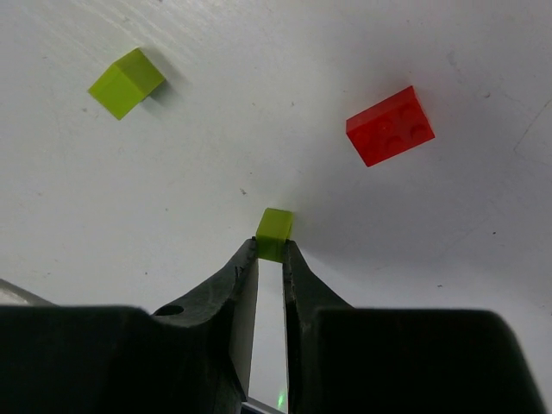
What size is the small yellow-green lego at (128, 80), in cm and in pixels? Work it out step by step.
Physical size ≈ 2.1 cm
Edges: (101, 104), (149, 62)
Size in pixels = √((149 - 101)² + (104 - 62)²) = 64 px
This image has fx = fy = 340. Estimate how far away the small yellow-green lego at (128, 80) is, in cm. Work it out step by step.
Depth = focal length × physical size / size in pixels = 340 × 2.1 / 64 = 11.2 cm
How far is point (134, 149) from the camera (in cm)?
14.2
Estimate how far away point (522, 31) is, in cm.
9.3
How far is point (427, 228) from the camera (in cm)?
14.4
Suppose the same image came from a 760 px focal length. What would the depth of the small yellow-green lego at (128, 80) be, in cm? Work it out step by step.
Depth = focal length × physical size / size in pixels = 760 × 2.1 / 64 = 24.9 cm
